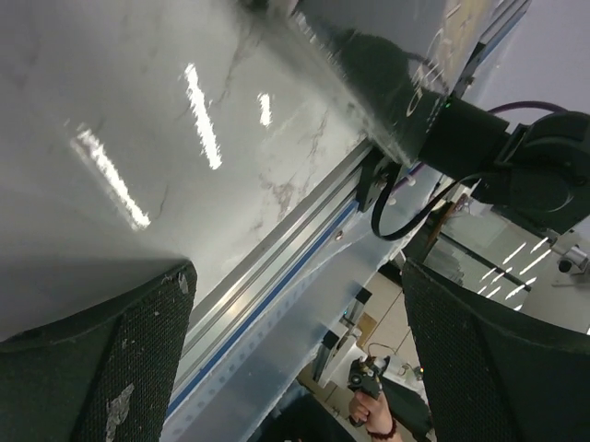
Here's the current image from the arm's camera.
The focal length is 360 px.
Give the depth of the spot at (x=432, y=336) relative to the camera. In centimetres, please.
Answer:
11.2
Is the spot at (x=249, y=46) nearer the camera than the spot at (x=492, y=172), or is it the reverse?
Answer:
spot at (x=249, y=46)
Distance between the spot at (x=25, y=110) and the spot at (x=462, y=260) please
In centimetres, please.
Answer:
500.6
What depth does the camera see the spot at (x=25, y=110) at? In centimetres, please.
Answer:
6.8
For this image, determine the depth of the spot at (x=567, y=158). In centimetres, please.
Answer:
24.3
Estimate depth: the spot at (x=315, y=352). In centimetres, please.
Answer:
70.4
Find the depth of the spot at (x=462, y=260). In centimetres, please.
Answer:
457.8
